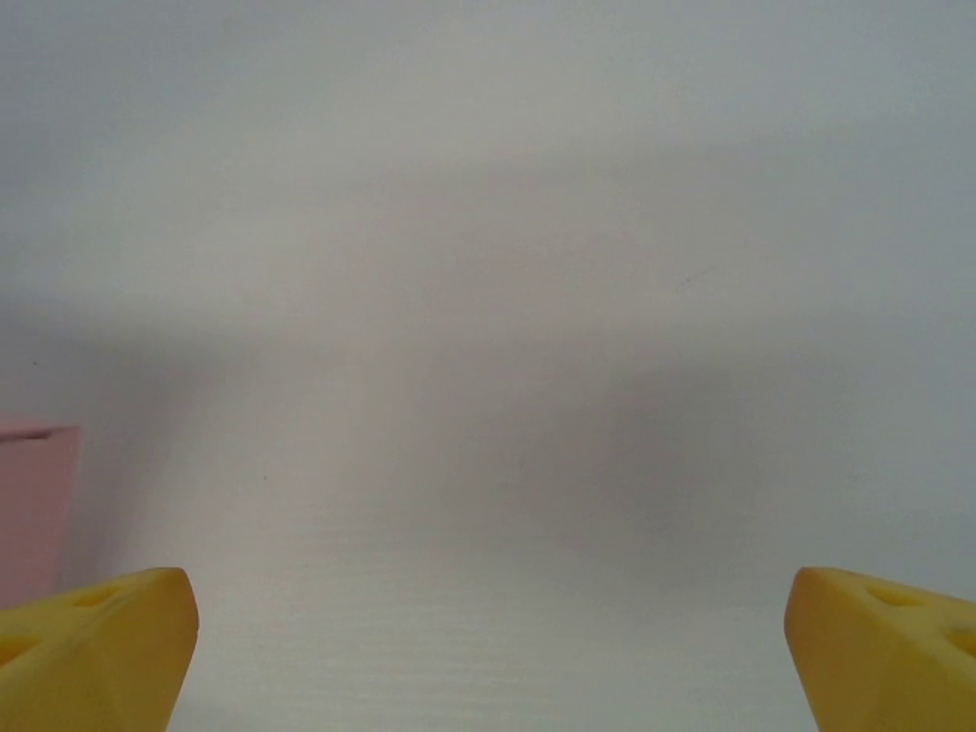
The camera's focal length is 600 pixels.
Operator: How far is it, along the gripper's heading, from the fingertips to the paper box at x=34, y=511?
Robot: The paper box at x=34, y=511 is 11.7 cm ahead.
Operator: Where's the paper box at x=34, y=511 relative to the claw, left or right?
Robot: Left, judging by the image.
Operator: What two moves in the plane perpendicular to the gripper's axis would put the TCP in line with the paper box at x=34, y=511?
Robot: The gripper should go 18.4 cm to the left and 8.3 cm down.
